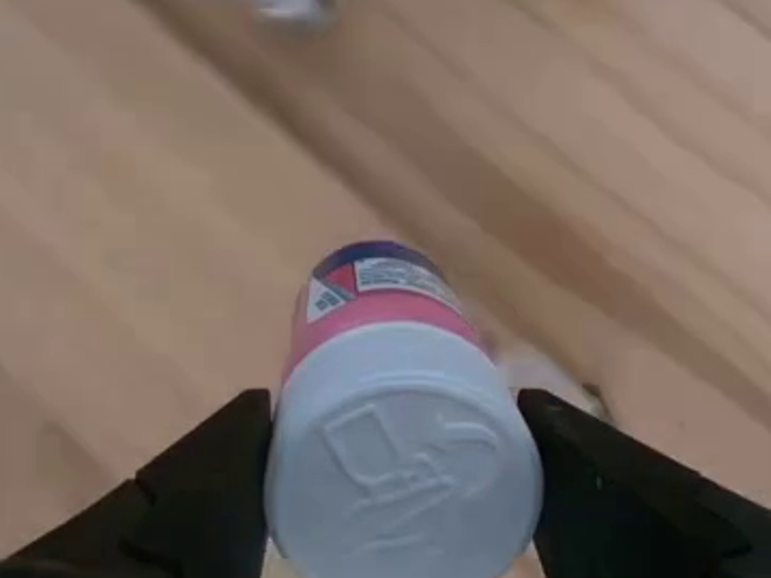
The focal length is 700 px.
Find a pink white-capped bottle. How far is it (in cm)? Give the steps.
Pixel: (396, 432)
Endpoints: (276, 411), (536, 446)
Size in pixels = sqrt((536 - 276)^2 + (446 - 411)^2) = 262 px
Real size: about 3.5 cm
Distance = focal length * real size / size in pixels = 700 * 3.5 / 262 = 9.4 cm
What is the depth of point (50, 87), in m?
0.353
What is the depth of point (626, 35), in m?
0.324
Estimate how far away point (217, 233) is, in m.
0.339
